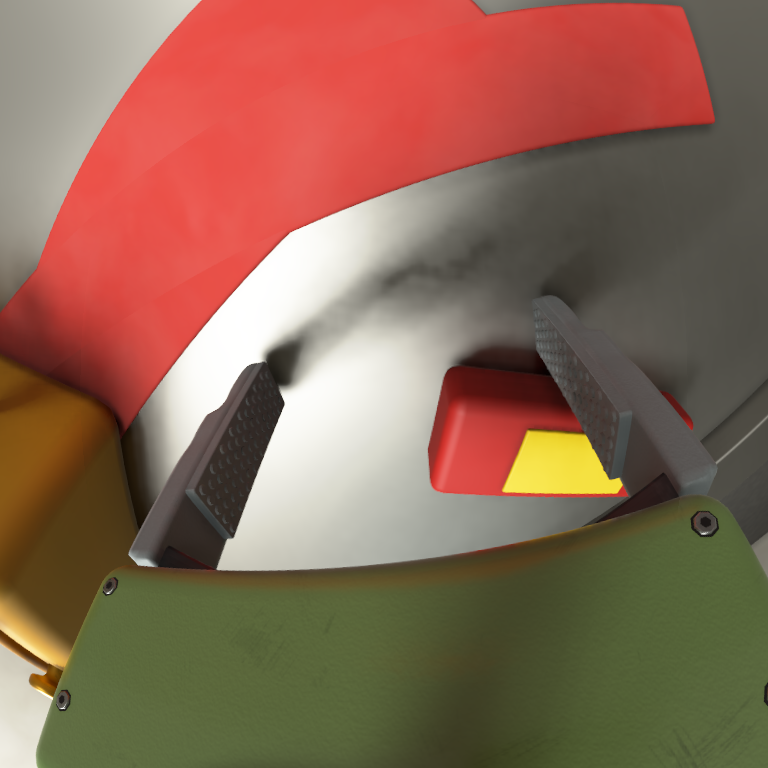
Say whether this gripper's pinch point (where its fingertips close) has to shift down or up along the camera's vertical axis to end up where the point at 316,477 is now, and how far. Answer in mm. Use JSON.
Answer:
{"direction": "down", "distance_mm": 60}

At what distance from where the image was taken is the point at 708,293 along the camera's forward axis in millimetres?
129

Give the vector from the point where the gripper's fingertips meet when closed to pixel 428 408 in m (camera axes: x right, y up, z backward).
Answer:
(0.014, -0.022, -0.022)

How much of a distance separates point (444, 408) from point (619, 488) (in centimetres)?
9.4

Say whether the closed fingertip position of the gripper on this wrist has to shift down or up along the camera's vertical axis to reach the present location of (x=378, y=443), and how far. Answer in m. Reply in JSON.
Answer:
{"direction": "down", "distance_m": 0.039}

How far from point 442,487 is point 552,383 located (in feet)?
0.20

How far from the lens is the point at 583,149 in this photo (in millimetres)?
105

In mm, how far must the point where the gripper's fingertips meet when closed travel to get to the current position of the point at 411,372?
15

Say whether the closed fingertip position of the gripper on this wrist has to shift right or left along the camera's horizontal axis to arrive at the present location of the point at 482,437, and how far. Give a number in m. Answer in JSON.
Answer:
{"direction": "right", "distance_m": 0.030}

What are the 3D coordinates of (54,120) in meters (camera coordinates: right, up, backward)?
(-0.142, 0.113, -0.094)

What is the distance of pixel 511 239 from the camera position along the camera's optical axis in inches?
4.97

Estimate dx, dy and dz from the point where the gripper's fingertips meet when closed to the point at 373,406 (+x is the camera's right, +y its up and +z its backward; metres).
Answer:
(-0.010, -0.021, -0.023)

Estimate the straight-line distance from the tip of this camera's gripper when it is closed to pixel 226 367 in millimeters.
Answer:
77

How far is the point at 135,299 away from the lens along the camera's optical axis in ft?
0.45

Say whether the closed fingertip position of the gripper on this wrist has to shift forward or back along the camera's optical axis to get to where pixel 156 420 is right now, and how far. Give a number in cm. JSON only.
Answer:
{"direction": "forward", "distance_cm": 3.4}

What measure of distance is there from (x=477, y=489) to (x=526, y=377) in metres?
0.05

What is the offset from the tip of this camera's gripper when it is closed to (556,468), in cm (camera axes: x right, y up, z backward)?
(6.4, -4.5, 0.3)

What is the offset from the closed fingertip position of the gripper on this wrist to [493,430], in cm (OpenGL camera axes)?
(3.4, -2.8, 1.1)

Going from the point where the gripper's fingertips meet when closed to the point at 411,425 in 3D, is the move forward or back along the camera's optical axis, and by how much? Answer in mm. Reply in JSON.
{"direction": "forward", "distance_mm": 28}

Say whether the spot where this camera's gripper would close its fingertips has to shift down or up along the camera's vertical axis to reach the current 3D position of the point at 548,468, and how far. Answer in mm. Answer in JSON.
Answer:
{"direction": "down", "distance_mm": 45}
